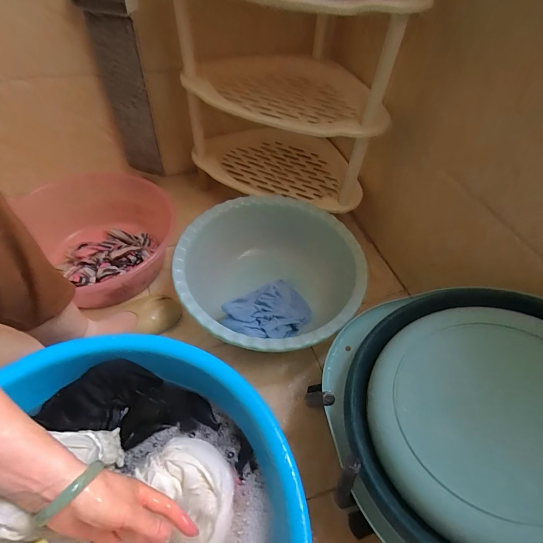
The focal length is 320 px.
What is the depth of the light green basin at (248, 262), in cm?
71.6
